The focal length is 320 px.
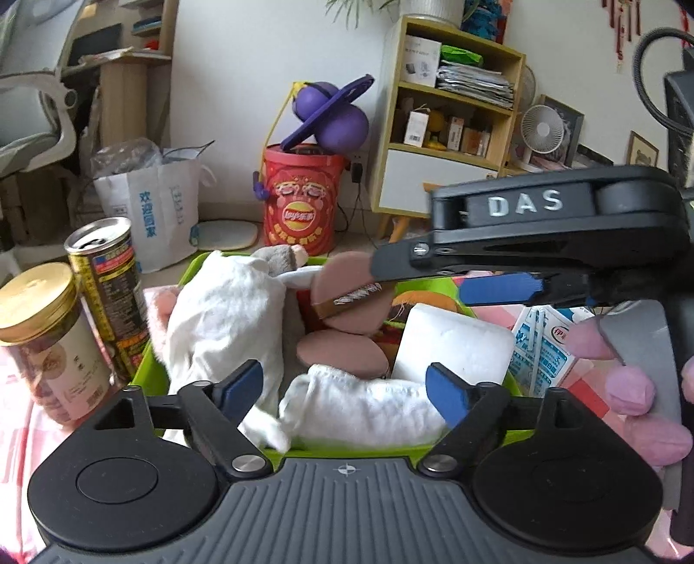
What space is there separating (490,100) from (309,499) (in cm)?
100.6

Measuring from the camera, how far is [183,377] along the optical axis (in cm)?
15.0

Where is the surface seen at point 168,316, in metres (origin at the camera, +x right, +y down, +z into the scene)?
(-0.109, 0.014, 0.177)

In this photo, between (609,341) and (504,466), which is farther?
(609,341)

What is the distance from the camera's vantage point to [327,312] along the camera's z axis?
7.84 inches

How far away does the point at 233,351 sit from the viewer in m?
0.158

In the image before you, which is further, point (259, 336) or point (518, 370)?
point (518, 370)

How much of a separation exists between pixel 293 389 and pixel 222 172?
1.184 meters

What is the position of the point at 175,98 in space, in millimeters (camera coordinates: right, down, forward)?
(-650, -739, 943)

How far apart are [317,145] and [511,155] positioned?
0.726 meters

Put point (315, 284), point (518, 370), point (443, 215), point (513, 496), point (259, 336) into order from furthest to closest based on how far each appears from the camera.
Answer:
point (518, 370), point (315, 284), point (259, 336), point (443, 215), point (513, 496)

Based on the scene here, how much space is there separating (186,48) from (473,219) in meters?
1.314

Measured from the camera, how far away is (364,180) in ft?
3.620

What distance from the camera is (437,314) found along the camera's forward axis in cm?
18.8

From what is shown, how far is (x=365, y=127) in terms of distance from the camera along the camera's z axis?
2.877ft

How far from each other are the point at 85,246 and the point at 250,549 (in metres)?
0.212

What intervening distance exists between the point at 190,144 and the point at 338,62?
0.631m

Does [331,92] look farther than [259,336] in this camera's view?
Yes

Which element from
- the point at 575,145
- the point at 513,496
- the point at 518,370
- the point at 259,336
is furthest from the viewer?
the point at 575,145

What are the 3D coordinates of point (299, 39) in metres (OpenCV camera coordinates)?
(-0.161, -0.873, 0.856)

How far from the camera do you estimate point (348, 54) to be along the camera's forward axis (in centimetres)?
89.5

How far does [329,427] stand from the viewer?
0.144m

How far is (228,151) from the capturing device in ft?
3.543
